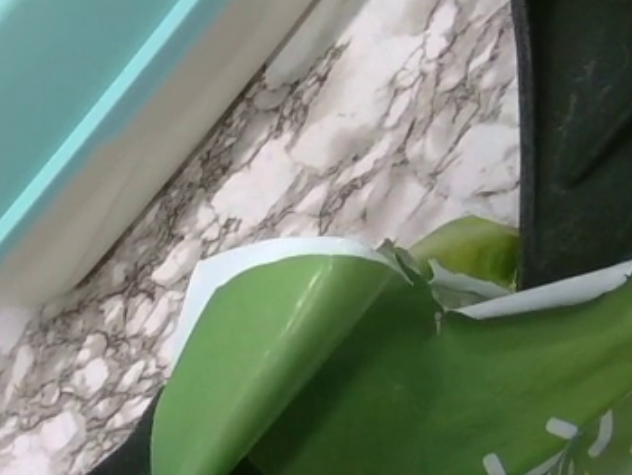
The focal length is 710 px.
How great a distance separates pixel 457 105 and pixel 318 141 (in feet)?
0.261

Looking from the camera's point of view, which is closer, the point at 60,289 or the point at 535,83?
the point at 535,83

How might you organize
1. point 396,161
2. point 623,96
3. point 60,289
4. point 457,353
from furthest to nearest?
point 60,289 → point 396,161 → point 623,96 → point 457,353

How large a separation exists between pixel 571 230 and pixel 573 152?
0.059 feet

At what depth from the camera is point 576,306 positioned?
156mm

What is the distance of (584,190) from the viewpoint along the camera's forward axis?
174 millimetres

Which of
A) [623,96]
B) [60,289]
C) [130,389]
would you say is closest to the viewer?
[623,96]

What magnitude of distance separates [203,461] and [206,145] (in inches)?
15.48

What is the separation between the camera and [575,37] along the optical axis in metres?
0.170

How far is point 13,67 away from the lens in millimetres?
342

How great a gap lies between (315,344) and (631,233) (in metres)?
0.109

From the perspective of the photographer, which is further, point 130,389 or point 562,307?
point 130,389

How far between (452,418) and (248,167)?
0.321 meters

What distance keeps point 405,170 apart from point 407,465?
27.3 cm

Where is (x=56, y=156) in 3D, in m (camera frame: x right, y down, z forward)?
(-0.140, -0.044, 0.373)

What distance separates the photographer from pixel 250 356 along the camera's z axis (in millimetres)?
85

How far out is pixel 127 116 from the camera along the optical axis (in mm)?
377

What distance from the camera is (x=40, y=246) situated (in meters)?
0.396

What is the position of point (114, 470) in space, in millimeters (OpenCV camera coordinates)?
(-28, 32, 92)

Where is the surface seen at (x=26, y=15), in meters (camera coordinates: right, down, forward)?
(-0.139, -0.107, 0.335)

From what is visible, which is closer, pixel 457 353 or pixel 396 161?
pixel 457 353

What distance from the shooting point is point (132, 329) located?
43.6 cm

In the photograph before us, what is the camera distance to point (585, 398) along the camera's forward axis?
0.149 metres
